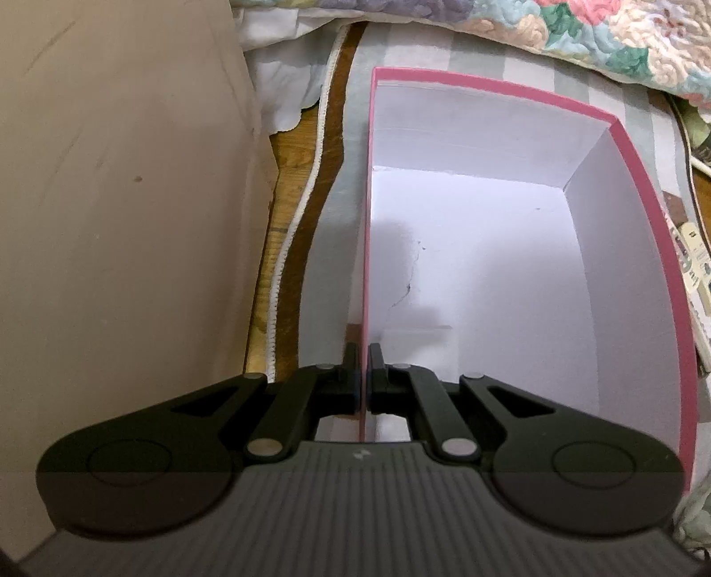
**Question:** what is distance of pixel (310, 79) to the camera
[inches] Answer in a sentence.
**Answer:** From the viewpoint of this photo, pixel (310, 79) is 11.5 in away.

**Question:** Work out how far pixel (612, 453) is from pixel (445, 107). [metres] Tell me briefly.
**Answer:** The distance of pixel (612, 453) from pixel (445, 107) is about 0.232 m.

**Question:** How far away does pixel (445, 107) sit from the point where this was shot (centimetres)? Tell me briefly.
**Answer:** Pixel (445, 107) appears at a camera distance of 21.4 cm.

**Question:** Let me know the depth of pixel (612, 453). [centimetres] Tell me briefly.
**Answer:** The distance from the camera to pixel (612, 453) is 4.7 cm.

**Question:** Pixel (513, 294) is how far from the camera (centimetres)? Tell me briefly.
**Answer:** Pixel (513, 294) lies at roughly 24.6 cm from the camera.

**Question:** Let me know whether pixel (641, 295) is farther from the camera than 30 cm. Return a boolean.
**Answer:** False

